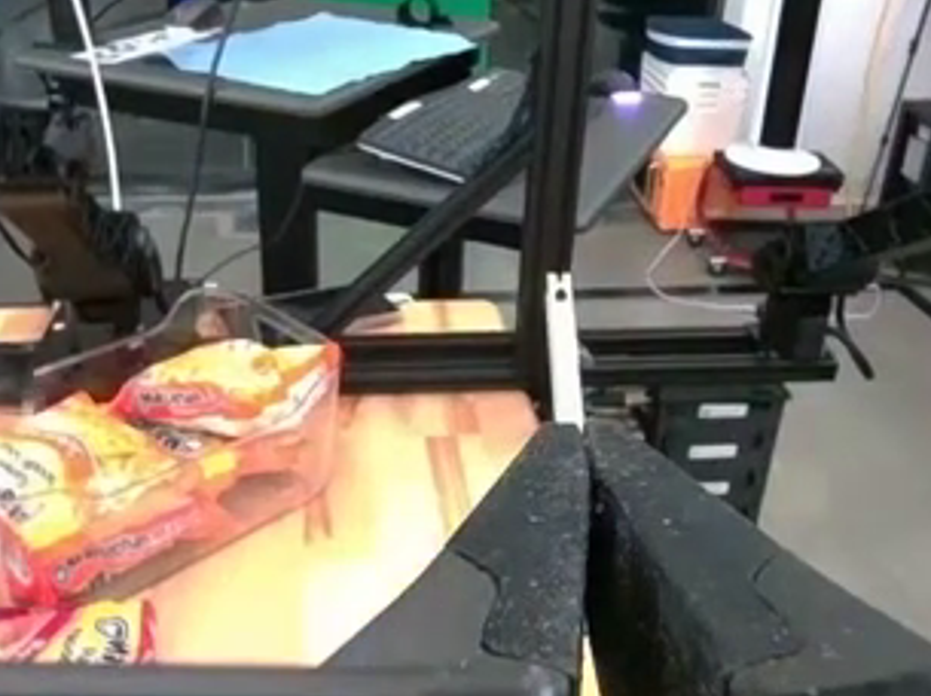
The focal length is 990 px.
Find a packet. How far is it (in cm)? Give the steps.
Pixel: (233, 389)
Endpoints: (128, 380), (323, 395)
Size in pixels = √((323 − 128)² + (395 − 380)²) = 196 px
Physical size ≈ 13.2 cm
Distance from the camera = focal length × physical size ÷ size in pixels = 990 × 13.2 ÷ 196 = 66.7 cm
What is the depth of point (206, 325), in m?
0.78
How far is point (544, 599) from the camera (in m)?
0.07
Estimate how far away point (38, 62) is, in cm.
128.8
